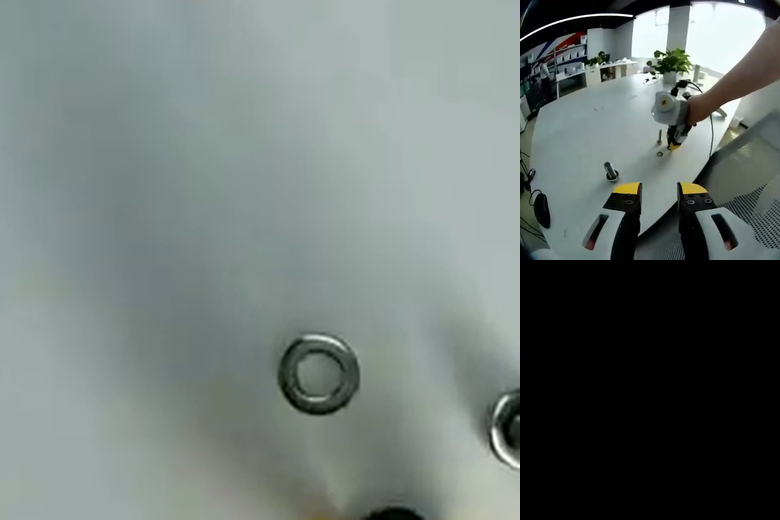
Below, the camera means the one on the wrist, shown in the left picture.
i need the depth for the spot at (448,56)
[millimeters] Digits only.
133
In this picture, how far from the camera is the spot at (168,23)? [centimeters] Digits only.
15.3
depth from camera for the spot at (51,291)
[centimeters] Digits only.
14.3
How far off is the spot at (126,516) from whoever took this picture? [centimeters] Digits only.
12.8
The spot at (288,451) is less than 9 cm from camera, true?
No.
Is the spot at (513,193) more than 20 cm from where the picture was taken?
No.
